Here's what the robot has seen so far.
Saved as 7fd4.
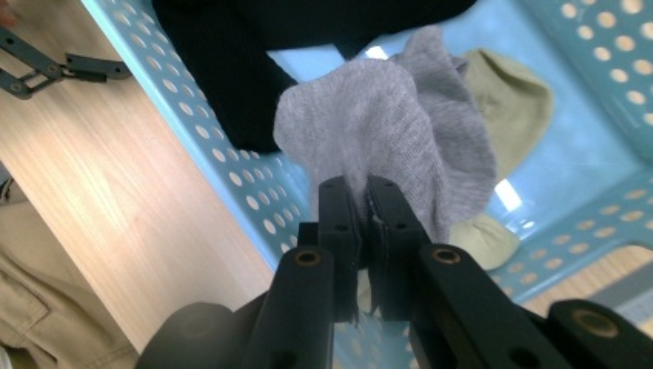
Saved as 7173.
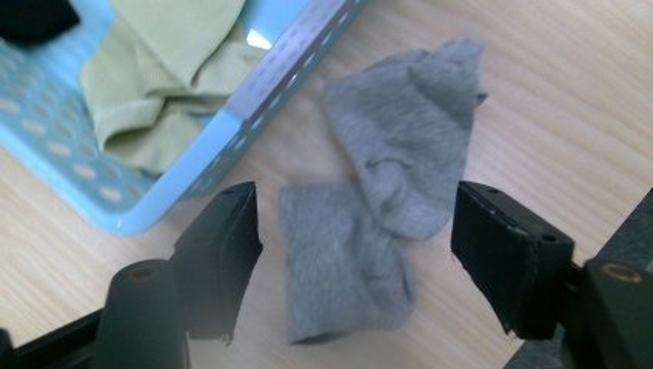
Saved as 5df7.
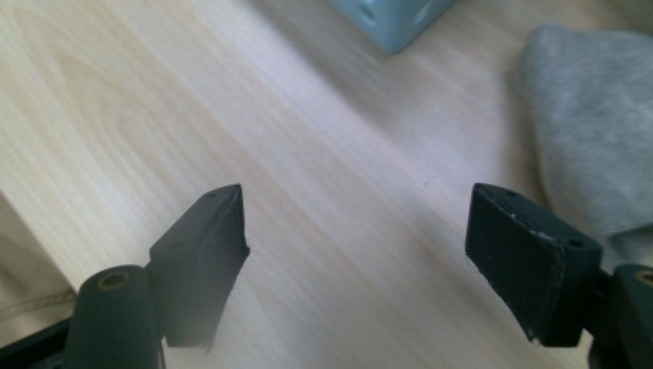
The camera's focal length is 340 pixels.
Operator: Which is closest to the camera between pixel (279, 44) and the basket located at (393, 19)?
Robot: Should be the basket located at (393, 19).
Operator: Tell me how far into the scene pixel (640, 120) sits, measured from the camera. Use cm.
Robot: Roughly 9.8 centimeters.
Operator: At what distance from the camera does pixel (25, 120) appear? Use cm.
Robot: I'd estimate 17.8 centimeters.
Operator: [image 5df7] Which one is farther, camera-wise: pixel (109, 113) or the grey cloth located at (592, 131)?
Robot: Pixel (109, 113) is deeper.
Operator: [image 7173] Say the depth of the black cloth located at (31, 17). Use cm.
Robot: Approximately 20.0 centimeters.
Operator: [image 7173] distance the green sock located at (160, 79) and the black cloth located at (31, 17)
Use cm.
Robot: I'd say 9.3 centimeters.
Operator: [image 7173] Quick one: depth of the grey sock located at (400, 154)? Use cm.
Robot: 19.5 centimeters from the camera.
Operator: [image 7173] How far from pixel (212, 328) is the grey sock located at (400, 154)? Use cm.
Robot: My estimate is 14.8 centimeters.
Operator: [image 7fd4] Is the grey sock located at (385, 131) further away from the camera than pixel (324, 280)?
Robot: yes
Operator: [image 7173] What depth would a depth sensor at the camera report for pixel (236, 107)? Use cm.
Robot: Estimated at 12.5 centimeters.
